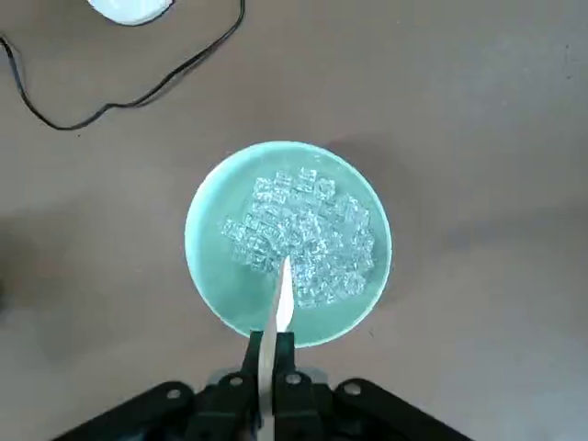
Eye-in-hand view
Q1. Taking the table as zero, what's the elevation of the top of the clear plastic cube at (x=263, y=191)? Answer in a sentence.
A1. Measured up from the table, the highest point of the clear plastic cube at (x=263, y=191) is at 0.041 m.

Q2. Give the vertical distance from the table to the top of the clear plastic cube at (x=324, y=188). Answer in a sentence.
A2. Measured up from the table, the highest point of the clear plastic cube at (x=324, y=188) is at 0.041 m.

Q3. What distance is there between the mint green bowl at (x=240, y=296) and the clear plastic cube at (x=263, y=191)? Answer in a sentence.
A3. In the real scene, the mint green bowl at (x=240, y=296) and the clear plastic cube at (x=263, y=191) are separated by 0.115 m, point to point.

